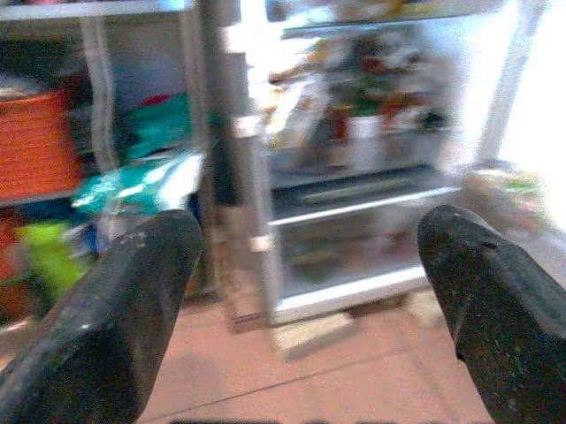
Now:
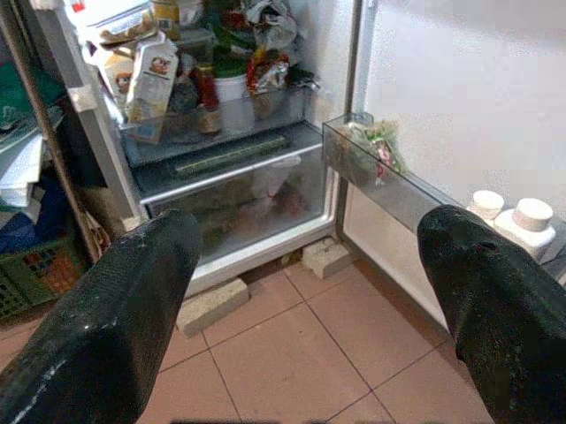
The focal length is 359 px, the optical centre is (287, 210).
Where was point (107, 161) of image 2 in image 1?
[253, 182]
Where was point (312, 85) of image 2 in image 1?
[444, 129]
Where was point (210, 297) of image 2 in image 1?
[313, 326]
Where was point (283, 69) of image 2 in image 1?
[416, 112]
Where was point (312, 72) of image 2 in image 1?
[446, 117]
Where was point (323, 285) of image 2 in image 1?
[429, 335]
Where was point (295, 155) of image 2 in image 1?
[417, 196]
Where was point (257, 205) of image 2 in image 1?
[372, 242]
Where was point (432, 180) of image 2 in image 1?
out of view
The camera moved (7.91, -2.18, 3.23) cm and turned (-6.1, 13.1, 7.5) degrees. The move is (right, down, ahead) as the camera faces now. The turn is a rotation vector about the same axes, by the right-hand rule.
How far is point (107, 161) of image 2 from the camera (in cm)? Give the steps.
Match in image 1: (253, 182)
Lens distortion: small
Without the rotation = (253, 182) rotated by (6.1, -13.1, -7.5) degrees = (160, 151)
Shift in x = 160 − 107 = 53 px
Pixels from centre = 160 − 287 = -127 px
Depth = (focal length × move right − pixels from centre × move ahead) ÷ shift = (359 × 7.91 − (-127) × 3.23) ÷ 53 = (2839.69 − (-410.21)) ÷ 53 = 3249.9 ÷ 53 = 61.3 cm
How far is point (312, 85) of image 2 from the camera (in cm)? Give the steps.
Match in image 1: (444, 129)
Lens distortion: small
Without the rotation = (444, 129) rotated by (6.1, -13.1, -7.5) degrees = (344, 80)
Shift in x = 344 − 312 = 32 px
Pixels from centre = 344 − 287 = 57 px
Depth = (focal length × move right − pixels from centre × move ahead) ÷ shift = (359 × 7.91 − 57 × 3.23) ÷ 32 = (2839.69 − 184.11) ÷ 32 = 2655.58 ÷ 32 = 83.0 cm
